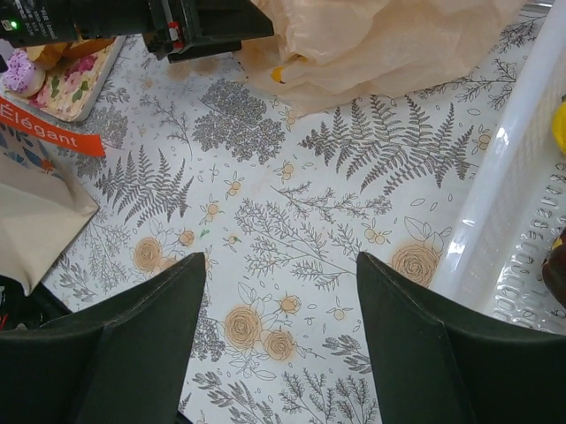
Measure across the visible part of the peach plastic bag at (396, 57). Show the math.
Real span ≈ 23.6 cm
Opposite edges: (239, 57), (483, 57)
Apparent span = 483 - 239 = 244 px
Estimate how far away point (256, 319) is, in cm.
33.6
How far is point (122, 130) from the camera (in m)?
0.455
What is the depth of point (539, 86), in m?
0.190
